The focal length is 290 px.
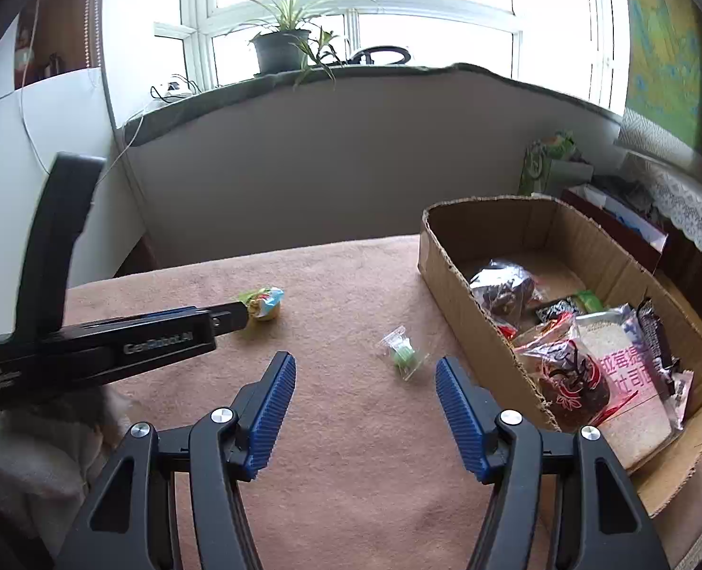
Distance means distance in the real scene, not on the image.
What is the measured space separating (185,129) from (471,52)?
1.381 m

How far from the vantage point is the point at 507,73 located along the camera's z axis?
3.610 feet

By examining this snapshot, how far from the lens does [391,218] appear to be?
775 mm

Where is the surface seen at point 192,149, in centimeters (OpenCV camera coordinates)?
(-38.5, -32.5, 57.8)

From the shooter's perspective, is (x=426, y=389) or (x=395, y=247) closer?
(x=426, y=389)

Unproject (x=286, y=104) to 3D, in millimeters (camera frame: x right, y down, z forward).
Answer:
(-146, -397, 548)

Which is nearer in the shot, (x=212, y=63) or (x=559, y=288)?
(x=559, y=288)

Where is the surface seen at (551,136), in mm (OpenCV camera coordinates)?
(583, -439, 625)

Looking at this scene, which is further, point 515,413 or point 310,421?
point 310,421

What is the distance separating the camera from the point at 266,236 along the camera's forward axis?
30.12 inches

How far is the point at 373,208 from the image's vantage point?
29.43 inches

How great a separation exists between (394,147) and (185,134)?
0.512 meters

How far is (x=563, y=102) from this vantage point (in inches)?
21.61

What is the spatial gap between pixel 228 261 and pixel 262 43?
22.54 inches

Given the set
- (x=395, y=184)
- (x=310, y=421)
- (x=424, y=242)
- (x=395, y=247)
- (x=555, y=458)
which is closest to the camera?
(x=555, y=458)

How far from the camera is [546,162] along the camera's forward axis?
23.22 inches

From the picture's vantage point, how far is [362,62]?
889 millimetres

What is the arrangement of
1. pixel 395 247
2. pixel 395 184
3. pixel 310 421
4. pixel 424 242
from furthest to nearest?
pixel 395 184
pixel 395 247
pixel 424 242
pixel 310 421

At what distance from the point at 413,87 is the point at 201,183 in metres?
0.561

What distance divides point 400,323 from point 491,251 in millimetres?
126

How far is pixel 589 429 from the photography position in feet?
0.189

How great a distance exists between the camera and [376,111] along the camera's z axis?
581 mm

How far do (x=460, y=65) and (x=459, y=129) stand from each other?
0.559 feet
